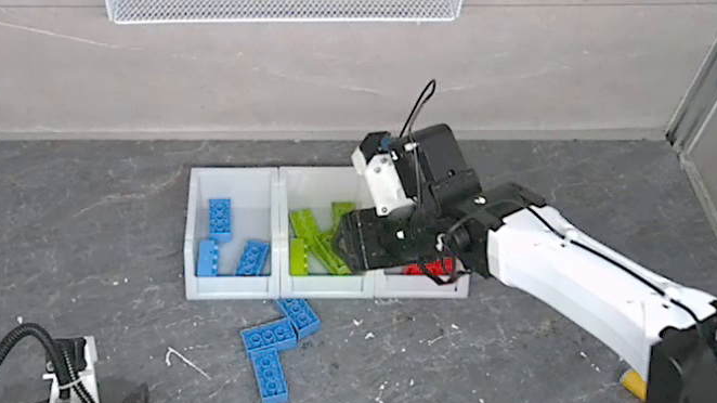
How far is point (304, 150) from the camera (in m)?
1.22
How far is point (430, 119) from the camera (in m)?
1.25
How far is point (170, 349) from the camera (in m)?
1.00
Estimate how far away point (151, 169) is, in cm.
119.7
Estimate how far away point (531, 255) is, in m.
0.63
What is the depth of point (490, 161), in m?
1.21
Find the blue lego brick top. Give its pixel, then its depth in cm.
(304, 317), 100.5 cm
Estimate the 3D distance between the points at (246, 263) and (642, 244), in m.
0.56
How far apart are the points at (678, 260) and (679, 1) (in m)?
0.36
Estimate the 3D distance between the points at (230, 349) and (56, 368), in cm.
34.0
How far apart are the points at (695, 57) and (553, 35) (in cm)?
23.1
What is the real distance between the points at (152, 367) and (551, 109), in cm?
73.8
